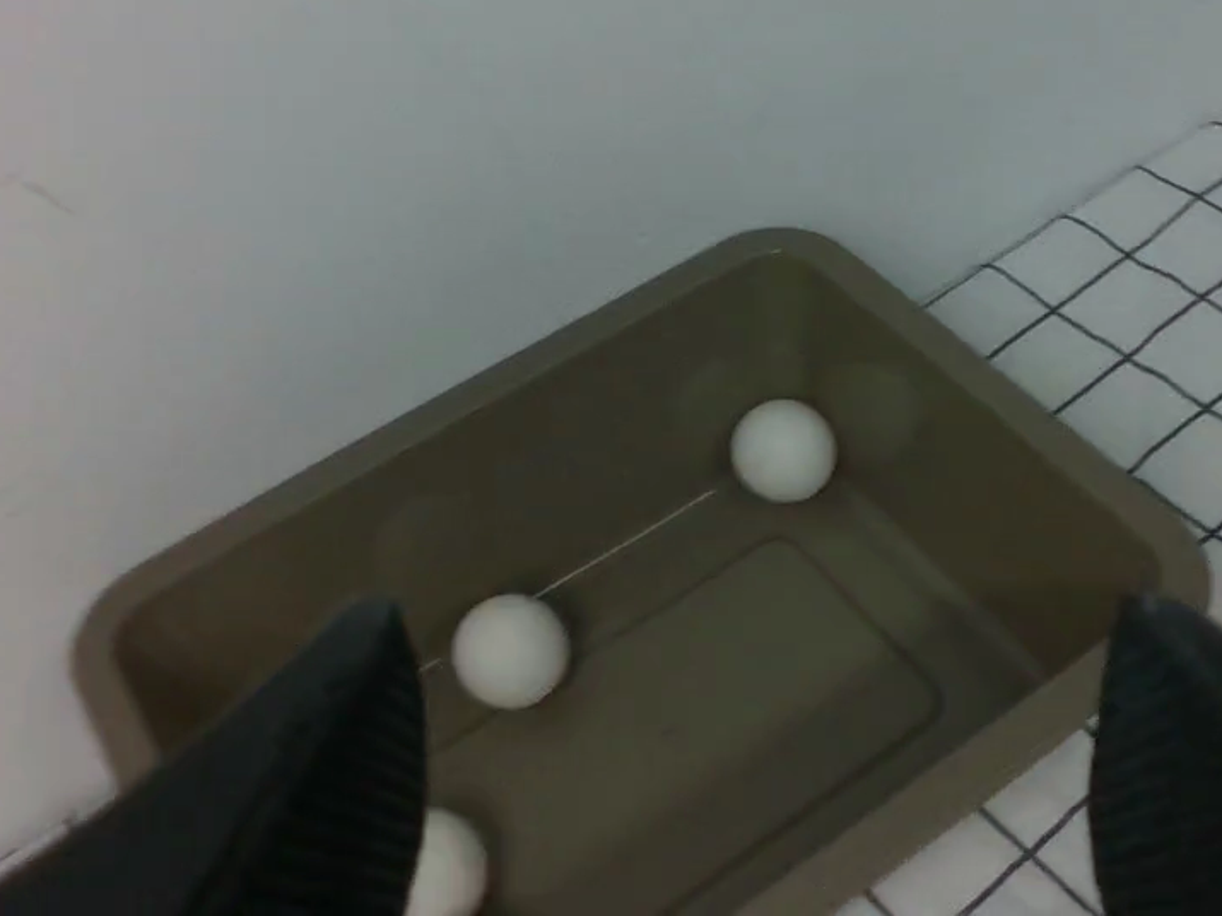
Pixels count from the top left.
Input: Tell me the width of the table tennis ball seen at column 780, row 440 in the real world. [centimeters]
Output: 4.0 cm.
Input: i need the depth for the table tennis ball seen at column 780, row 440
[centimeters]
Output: 58.7 cm.
